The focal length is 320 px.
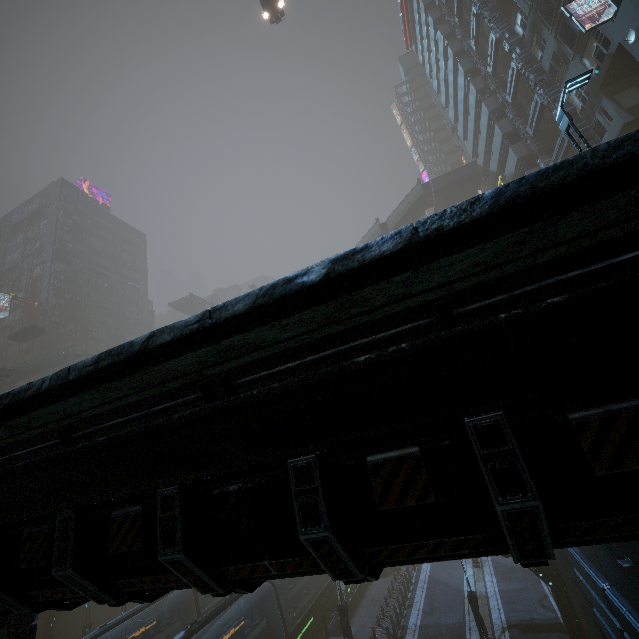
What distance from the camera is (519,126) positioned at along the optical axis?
26.9 meters

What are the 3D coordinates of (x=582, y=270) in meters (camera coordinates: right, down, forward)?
(1.67, -0.31, 2.03)

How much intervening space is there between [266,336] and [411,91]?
82918 millimetres

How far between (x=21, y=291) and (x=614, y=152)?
66.5m

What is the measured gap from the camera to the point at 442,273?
2.14 metres

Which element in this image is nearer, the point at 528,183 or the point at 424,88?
the point at 528,183

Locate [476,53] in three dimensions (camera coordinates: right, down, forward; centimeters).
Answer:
(1498, -2535, 3044)

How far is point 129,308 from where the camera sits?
5794 centimetres

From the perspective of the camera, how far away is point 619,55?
60.3 ft

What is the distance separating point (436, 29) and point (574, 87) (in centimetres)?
3780

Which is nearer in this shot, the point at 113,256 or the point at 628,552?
the point at 628,552

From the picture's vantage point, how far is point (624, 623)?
8.31m

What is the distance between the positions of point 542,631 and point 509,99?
3710cm

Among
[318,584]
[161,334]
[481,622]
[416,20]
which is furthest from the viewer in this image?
[416,20]

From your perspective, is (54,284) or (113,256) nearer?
(54,284)

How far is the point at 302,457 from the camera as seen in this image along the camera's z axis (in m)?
2.44

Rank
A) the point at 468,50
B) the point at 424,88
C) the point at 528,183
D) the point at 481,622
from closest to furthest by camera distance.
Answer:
the point at 528,183 → the point at 481,622 → the point at 468,50 → the point at 424,88

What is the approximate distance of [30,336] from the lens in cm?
3884

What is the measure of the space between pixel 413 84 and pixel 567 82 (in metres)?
71.8

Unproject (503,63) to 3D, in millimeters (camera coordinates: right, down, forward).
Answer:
(17333, -24097, 30062)

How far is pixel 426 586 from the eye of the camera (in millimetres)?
24656

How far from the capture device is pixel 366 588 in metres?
26.6

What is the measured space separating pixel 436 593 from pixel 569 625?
32.5 feet
